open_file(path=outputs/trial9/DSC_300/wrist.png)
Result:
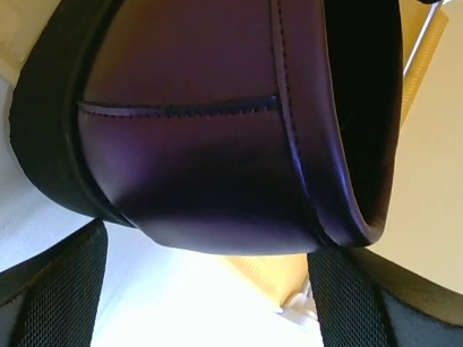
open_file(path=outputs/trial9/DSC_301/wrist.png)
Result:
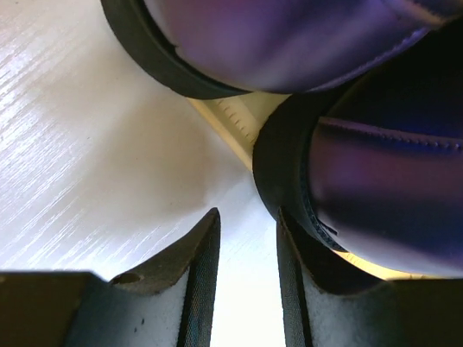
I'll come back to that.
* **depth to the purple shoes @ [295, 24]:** 6.3 cm
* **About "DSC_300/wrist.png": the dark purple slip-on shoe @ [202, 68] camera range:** 9.7 cm
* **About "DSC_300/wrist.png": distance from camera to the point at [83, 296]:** 12.0 cm
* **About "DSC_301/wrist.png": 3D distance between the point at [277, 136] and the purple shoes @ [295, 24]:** 8.4 cm
